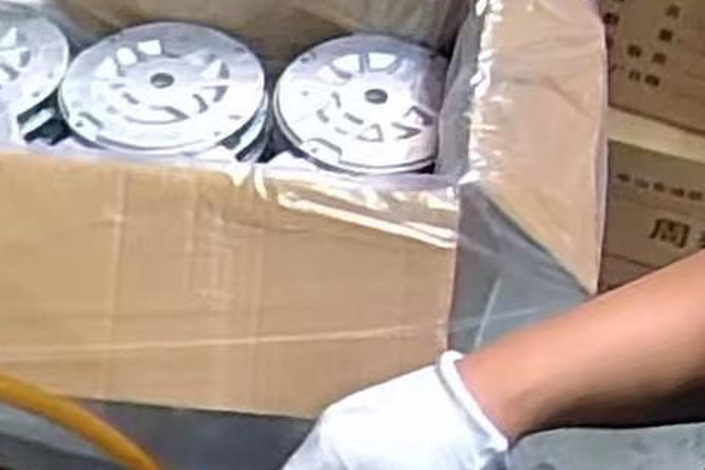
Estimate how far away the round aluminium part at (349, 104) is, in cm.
81.2
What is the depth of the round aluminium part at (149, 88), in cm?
81.1
